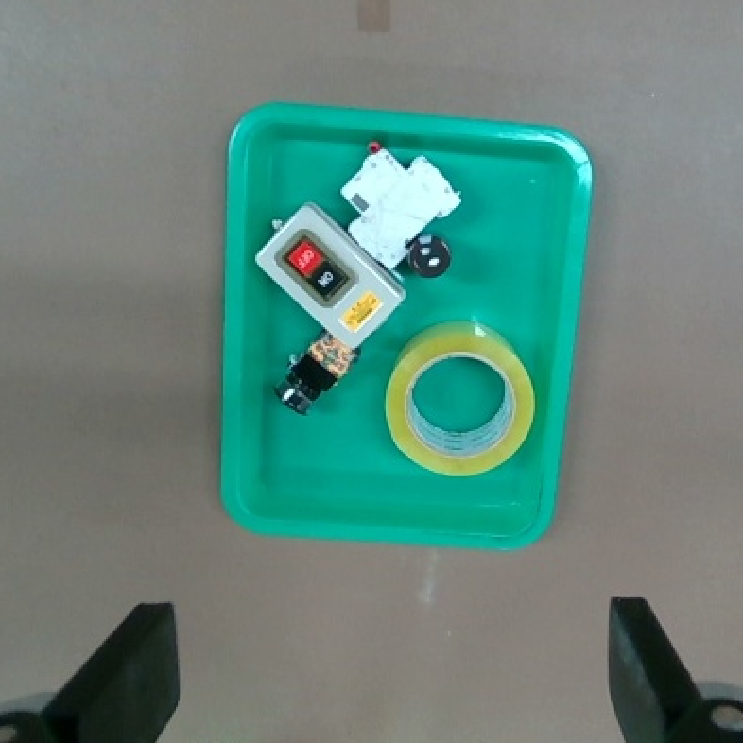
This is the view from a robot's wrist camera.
Question: Does the left side of the frame lie nearer to the green tray at <239, 350> than the right side does? Return JSON.
Answer: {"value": "yes"}

Question: If I poke the green tray at <239, 350> on its left side, will it slide toward the centre of the photo? Return JSON.
Answer: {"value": "yes"}

